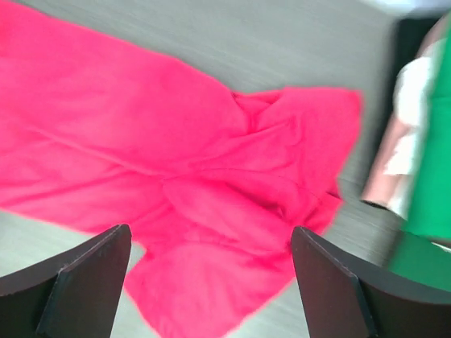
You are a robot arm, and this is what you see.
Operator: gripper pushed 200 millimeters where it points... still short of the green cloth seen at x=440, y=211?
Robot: No.
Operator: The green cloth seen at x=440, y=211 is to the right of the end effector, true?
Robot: Yes.
